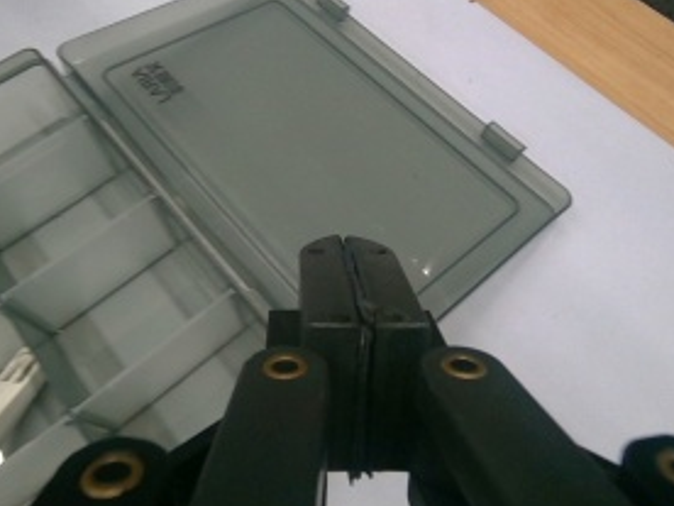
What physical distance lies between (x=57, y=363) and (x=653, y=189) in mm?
266

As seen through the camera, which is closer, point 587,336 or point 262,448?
point 262,448

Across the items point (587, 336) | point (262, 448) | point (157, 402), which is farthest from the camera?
point (587, 336)

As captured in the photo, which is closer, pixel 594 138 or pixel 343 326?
pixel 343 326

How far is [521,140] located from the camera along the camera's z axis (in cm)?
26.2

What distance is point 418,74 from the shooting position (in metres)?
0.28

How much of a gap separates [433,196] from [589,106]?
0.10m

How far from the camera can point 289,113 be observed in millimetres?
261

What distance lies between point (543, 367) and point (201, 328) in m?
0.13

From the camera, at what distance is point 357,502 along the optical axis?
0.629 feet

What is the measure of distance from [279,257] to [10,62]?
0.459ft

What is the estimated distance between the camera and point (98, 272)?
0.655 ft

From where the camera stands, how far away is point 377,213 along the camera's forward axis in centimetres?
24.0

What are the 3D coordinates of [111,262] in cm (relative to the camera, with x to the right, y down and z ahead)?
(-8.8, 0.4, 20.0)

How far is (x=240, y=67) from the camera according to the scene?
0.27m

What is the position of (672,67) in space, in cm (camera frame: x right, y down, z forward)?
(18.9, -10.5, 31.2)

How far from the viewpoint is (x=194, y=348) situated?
0.614 ft

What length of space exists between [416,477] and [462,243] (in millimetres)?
169

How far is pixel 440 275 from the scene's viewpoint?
0.23 meters

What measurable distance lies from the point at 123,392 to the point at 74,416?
0.02 metres

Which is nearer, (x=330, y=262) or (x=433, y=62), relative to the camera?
(x=330, y=262)

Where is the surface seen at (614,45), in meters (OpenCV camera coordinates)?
(0.160, -0.120, 0.317)

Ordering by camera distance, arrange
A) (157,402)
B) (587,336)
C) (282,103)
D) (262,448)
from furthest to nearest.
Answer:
(282,103) → (587,336) → (157,402) → (262,448)
